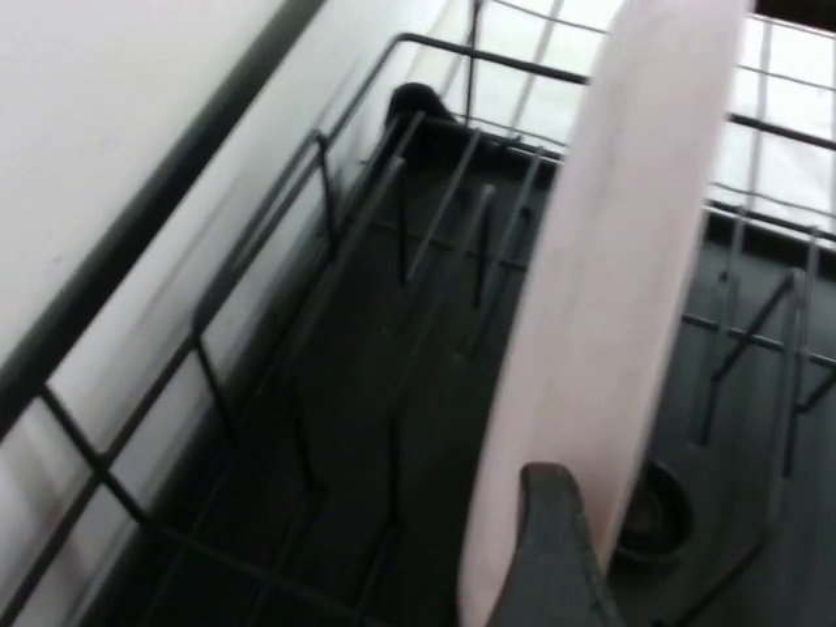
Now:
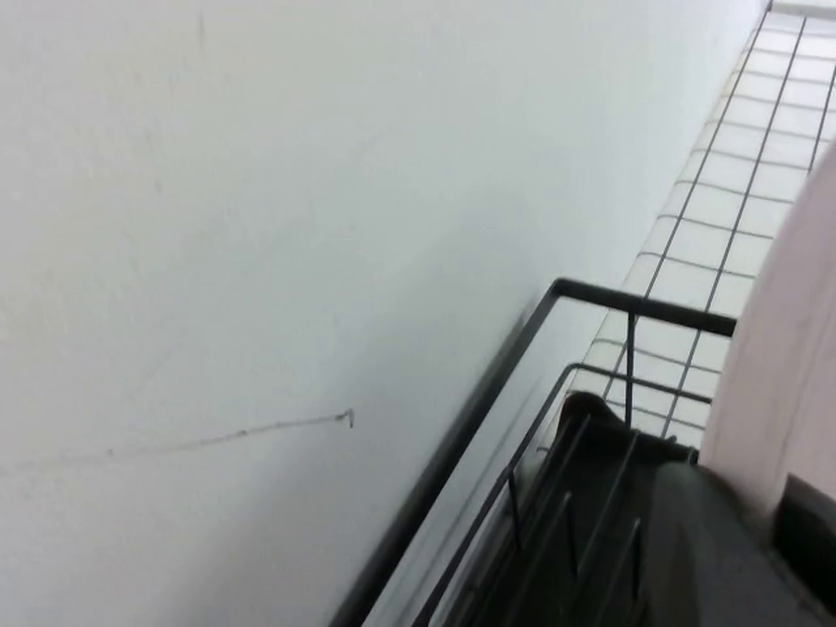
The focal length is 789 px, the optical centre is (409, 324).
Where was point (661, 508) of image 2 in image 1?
on the gripper
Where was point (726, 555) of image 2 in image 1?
on the gripper
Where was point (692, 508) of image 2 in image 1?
on the gripper
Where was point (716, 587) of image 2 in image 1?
on the gripper
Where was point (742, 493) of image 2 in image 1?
on the gripper
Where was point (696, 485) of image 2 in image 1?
on the gripper
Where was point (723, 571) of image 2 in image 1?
on the gripper
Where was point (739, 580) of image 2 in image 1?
on the gripper
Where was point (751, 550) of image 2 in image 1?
on the gripper
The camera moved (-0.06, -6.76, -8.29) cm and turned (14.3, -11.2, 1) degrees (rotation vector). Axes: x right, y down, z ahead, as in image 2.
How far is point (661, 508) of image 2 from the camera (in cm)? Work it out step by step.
In image 1: it moves with the camera, so can't triangulate
Depth by eye ~ 10.1 cm
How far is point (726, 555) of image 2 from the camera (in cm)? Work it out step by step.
In image 1: it moves with the camera, so can't triangulate
Depth by eye ~ 8.7 cm
